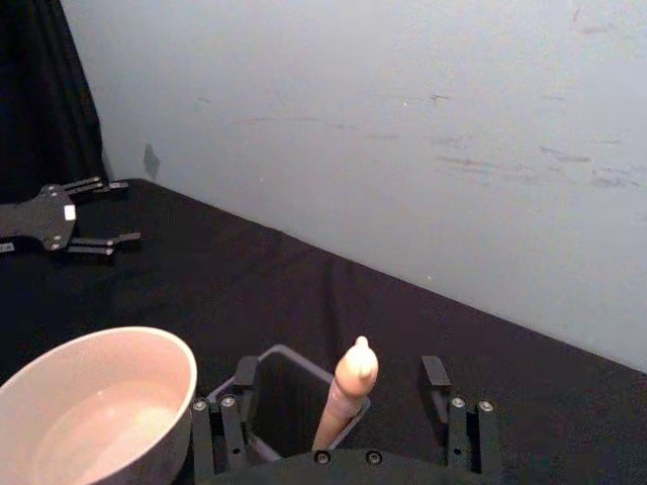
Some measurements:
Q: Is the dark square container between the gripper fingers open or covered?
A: It is open at the top.
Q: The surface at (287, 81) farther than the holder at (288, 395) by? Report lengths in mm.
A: 285 mm
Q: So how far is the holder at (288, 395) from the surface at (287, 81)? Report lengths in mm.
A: 407 mm
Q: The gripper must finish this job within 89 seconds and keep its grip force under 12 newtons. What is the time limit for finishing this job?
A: The job must be finished within 89 seconds.
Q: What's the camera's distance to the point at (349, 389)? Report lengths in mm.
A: 164 mm
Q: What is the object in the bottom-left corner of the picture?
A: A pale pink bowl
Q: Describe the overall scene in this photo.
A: A robot gripper reaches over a surface covered in black cloth, with a pale pink bowl and a dark container holding a tan, knob-tipped object. Another gripper is visible at the left, and a scuffed, pale grey-blue wall stands behind.
